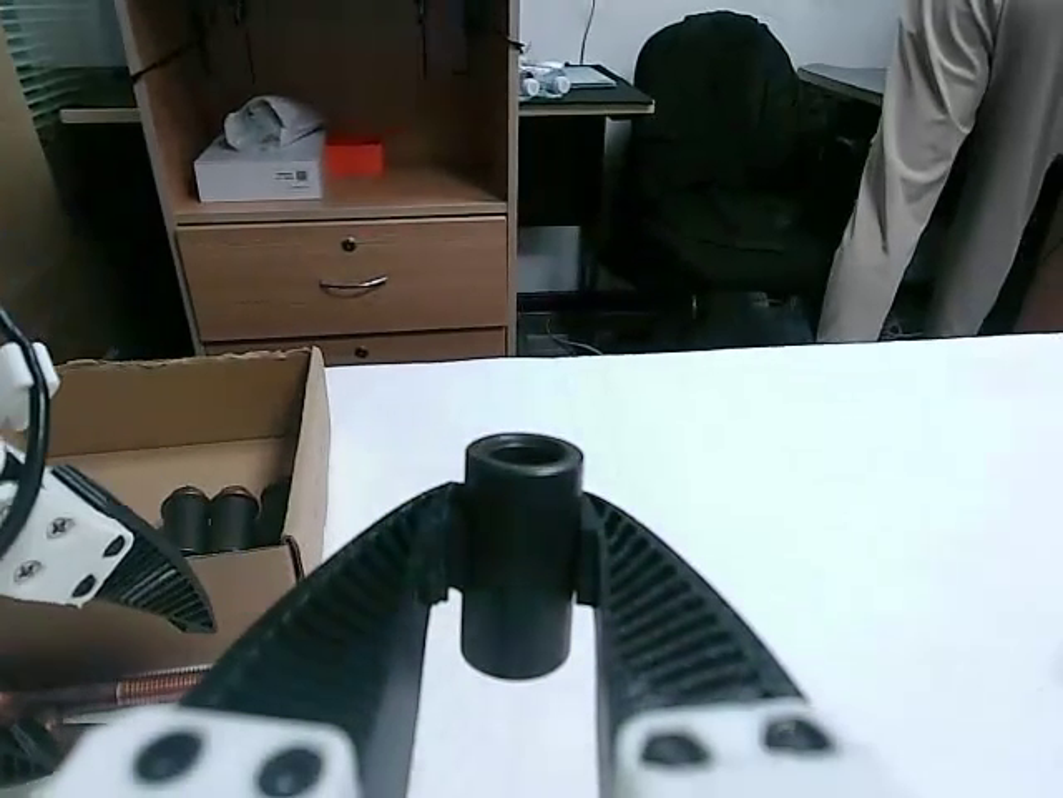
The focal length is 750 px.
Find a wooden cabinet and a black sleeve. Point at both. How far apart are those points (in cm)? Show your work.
Wooden cabinet: at (341, 250), depth ≈ 96.4 cm
Black sleeve: at (520, 574), depth ≈ 12.5 cm
Gap in the image plane ≈ 31.5 cm
Depth gap = 96.4 - 12.5 = 83.9 cm
Total distance = √(gap in the image plane² + depth gap²) = √(31.5² + 83.9²) = 89.6 cm
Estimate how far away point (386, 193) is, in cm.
100.3
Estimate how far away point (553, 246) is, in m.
1.576
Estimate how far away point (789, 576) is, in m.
0.294
